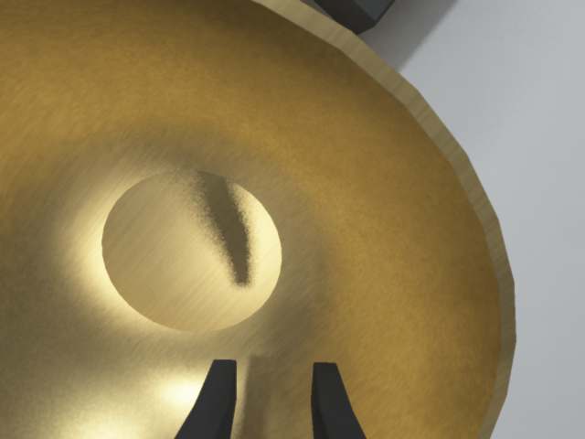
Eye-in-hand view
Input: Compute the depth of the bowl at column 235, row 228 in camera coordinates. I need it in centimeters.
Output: ~14.0 cm.
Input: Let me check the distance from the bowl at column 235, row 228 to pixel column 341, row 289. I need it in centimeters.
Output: ~4.2 cm.
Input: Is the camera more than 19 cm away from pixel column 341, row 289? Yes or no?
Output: No.
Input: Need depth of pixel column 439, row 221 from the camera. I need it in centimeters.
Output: ~9.1 cm.
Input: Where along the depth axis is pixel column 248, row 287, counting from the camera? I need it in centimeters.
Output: ~14.8 cm.
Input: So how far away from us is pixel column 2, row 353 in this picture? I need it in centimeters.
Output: ~12.9 cm.
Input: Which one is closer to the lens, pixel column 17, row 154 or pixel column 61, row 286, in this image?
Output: Pixel column 17, row 154.
